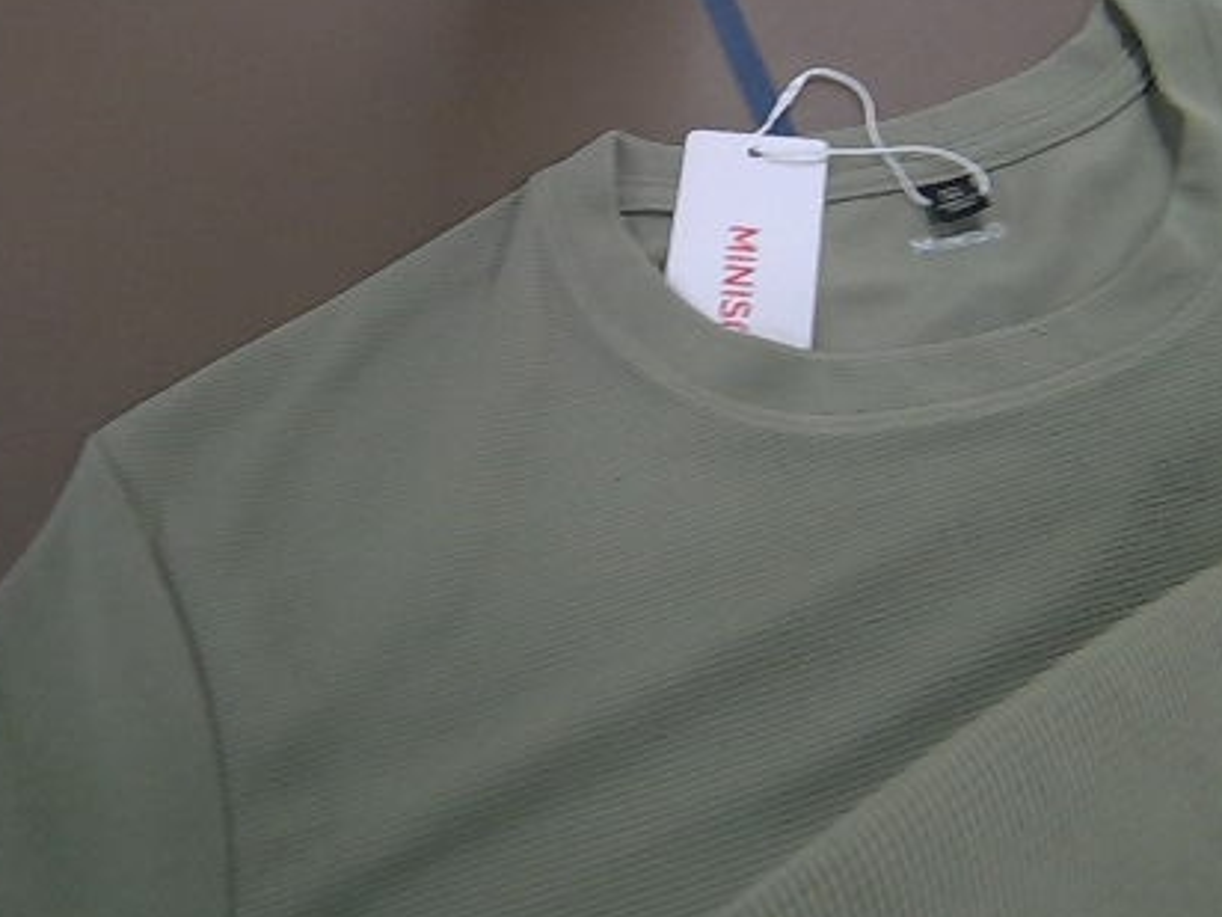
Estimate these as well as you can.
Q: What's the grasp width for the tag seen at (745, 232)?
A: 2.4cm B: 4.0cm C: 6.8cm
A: B
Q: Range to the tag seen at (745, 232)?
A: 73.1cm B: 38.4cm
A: B
